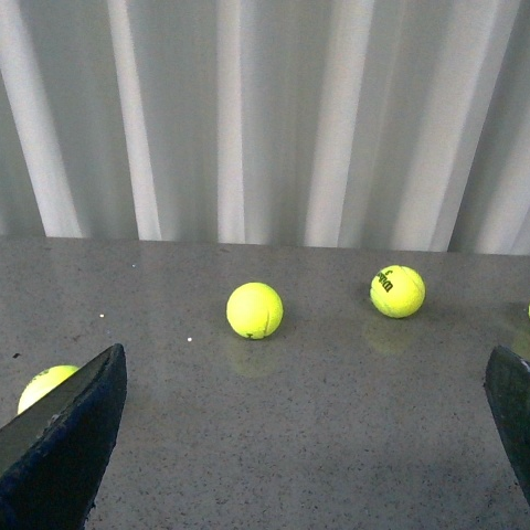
camera depth of the tennis ball @ (254, 308):
51 centimetres.
the tennis ball @ (254, 308) grasp width:
7 centimetres.
